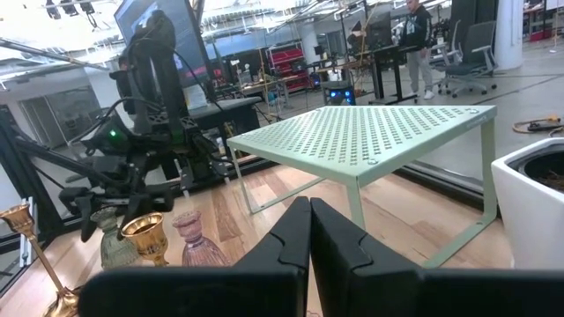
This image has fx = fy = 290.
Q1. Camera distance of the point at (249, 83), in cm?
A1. 455 centimeters

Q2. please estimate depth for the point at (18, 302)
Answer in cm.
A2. 44 centimeters

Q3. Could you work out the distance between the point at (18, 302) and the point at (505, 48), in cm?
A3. 648 centimeters

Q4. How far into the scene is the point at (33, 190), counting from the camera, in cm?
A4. 62 centimeters

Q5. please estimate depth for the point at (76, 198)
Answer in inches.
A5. 20 inches

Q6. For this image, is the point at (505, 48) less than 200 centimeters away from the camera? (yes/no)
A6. no

